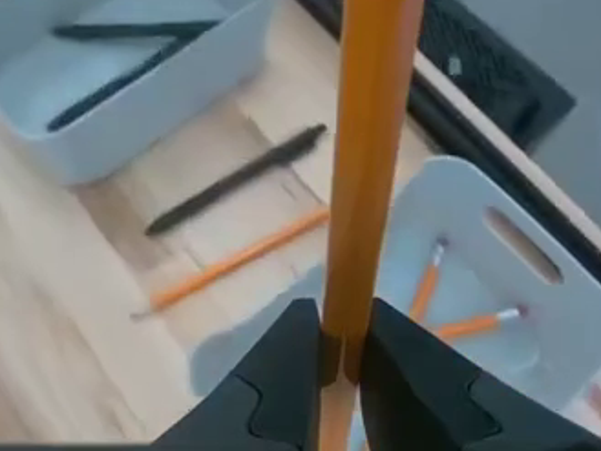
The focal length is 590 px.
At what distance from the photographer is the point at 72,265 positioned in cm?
37.6

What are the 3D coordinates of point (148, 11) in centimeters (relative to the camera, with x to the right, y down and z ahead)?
(-11.8, -16.5, 45.2)

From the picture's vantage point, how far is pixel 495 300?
37.8 cm

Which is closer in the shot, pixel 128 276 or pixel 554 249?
pixel 554 249

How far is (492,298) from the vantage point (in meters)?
0.38

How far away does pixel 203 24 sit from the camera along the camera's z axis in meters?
0.43

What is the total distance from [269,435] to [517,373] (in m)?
0.34

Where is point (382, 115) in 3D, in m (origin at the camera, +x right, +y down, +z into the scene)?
(0.009, -0.013, 0.068)

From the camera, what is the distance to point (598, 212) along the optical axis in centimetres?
137.1

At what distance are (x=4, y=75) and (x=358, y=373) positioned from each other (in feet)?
1.35

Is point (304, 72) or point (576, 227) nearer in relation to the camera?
point (576, 227)

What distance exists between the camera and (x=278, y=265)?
1.265 feet

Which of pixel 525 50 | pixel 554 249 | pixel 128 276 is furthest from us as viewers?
pixel 525 50

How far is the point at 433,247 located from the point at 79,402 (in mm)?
237

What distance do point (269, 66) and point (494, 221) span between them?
20.0 centimetres

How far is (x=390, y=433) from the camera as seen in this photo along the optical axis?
0.09 m

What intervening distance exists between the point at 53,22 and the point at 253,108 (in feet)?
0.53

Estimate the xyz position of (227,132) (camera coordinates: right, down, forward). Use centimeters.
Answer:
(-5.2, -6.6, 42.0)

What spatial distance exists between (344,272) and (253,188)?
32.2 centimetres

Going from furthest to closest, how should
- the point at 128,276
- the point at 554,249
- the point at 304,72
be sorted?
the point at 304,72 → the point at 128,276 → the point at 554,249

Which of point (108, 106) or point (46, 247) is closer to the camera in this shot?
point (108, 106)

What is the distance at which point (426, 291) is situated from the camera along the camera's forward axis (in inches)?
14.83

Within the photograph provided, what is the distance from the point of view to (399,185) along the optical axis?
41.1cm
